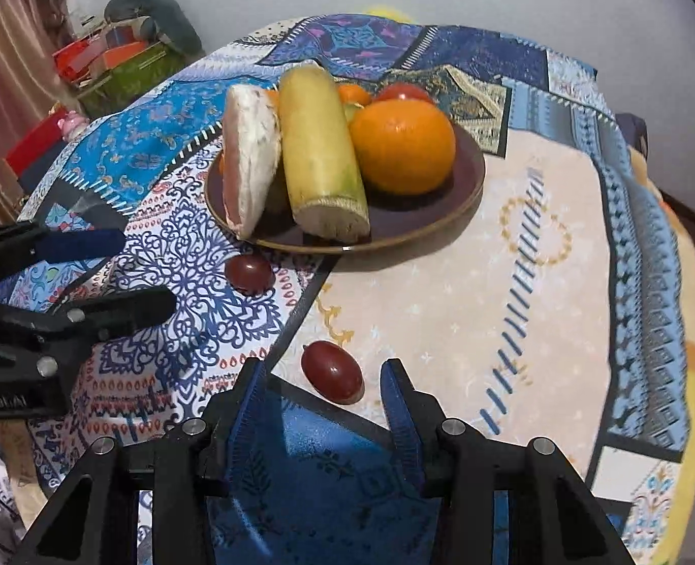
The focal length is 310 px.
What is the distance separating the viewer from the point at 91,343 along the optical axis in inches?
3.13

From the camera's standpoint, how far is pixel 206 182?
194 mm

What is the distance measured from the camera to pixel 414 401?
0.297 feet

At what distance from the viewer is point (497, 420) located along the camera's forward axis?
0.390ft

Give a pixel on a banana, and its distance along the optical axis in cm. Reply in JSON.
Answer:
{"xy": [320, 148], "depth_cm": 13.4}

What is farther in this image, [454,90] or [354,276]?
[454,90]

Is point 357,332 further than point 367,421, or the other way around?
point 357,332

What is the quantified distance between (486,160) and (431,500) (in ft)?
0.741

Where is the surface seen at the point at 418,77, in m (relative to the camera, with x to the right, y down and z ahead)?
(0.088, -0.240, 0.306)

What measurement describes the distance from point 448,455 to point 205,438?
6.5 centimetres

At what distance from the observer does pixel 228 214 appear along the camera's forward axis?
0.153 m

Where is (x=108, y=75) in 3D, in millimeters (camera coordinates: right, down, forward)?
(-985, -905, 823)

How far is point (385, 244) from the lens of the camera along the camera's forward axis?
5.80 inches

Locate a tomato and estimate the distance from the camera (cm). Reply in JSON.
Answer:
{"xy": [404, 92], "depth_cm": 19.3}

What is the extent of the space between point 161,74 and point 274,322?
1.572 meters

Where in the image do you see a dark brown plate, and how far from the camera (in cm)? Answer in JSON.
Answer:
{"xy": [475, 179], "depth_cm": 17.3}

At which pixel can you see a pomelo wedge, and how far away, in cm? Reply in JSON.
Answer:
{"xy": [249, 158], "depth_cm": 13.4}

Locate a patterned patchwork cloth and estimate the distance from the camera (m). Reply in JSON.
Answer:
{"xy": [533, 285], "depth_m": 0.153}

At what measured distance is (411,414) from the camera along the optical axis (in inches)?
3.33

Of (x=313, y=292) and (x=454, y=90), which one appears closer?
(x=313, y=292)

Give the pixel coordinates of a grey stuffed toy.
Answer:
(147, 11)

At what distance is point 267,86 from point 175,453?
352 millimetres

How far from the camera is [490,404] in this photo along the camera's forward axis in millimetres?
123
